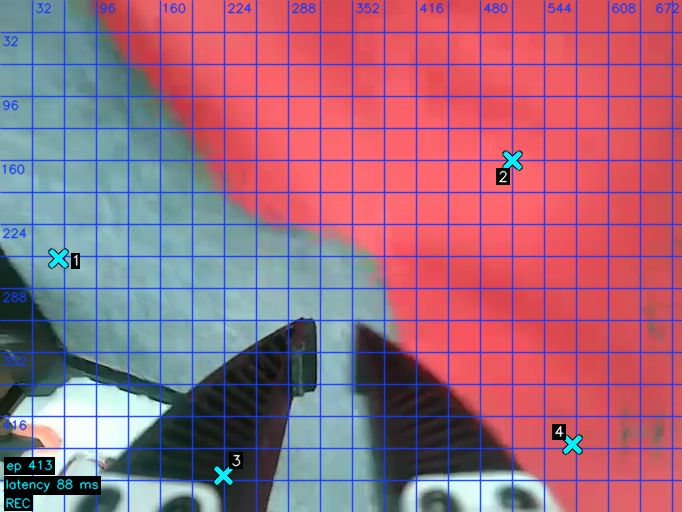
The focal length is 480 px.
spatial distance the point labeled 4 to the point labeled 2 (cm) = 14.9
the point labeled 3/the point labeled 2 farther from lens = point labeled 2
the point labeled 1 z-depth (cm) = 20.3
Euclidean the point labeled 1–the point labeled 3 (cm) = 16.4
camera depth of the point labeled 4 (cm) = 22.8
